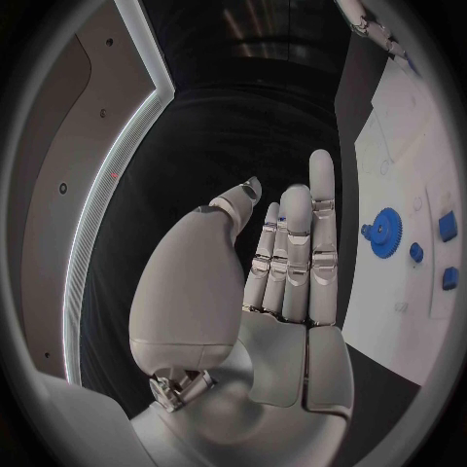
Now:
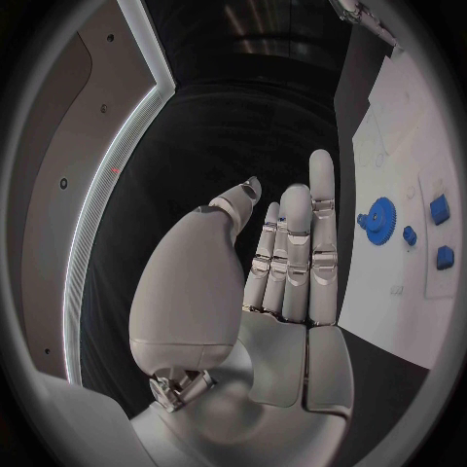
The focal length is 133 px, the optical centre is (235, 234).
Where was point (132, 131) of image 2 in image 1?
[132, 136]
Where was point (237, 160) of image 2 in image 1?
[237, 165]
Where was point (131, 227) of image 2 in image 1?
[130, 233]
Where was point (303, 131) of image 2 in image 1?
[303, 135]
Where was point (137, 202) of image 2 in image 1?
[136, 208]
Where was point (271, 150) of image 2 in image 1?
[271, 155]
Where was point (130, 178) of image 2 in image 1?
[130, 183]
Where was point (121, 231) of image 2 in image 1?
[120, 237]
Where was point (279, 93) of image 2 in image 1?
[279, 97]
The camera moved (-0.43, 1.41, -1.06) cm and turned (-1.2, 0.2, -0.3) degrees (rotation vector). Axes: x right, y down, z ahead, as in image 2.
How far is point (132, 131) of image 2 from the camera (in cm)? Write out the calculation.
Match in image 1: (132, 136)
Lens distortion: too large to triangulate
Estimated depth ~ 89.0 cm
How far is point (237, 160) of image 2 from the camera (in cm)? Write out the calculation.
Match in image 1: (237, 165)
Lens distortion: too large to triangulate
Estimated depth ~ 66.3 cm
